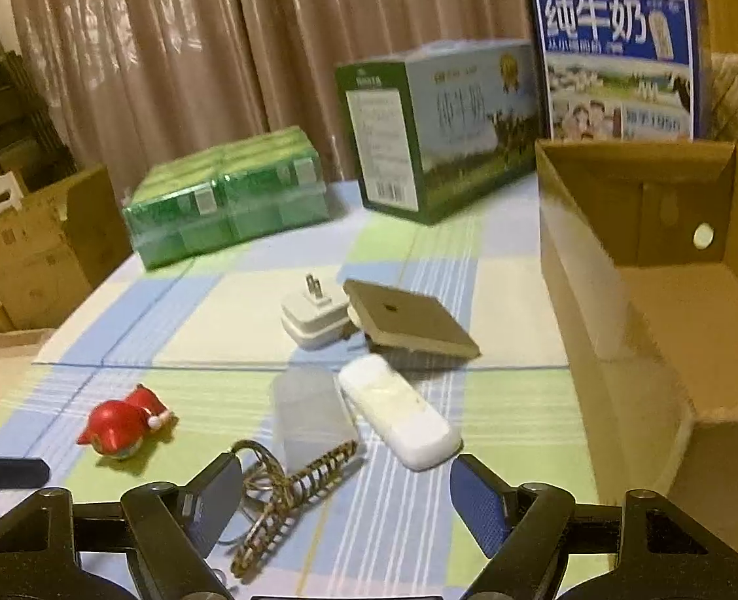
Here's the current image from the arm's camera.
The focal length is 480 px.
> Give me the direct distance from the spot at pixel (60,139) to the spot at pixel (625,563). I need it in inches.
88.3 in
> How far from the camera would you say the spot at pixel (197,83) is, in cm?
151.1 cm
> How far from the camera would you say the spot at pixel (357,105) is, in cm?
57.2 cm
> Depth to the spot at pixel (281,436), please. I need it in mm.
328 mm
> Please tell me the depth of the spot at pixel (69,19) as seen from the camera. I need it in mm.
1406 mm
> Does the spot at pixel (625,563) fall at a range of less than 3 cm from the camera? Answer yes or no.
no
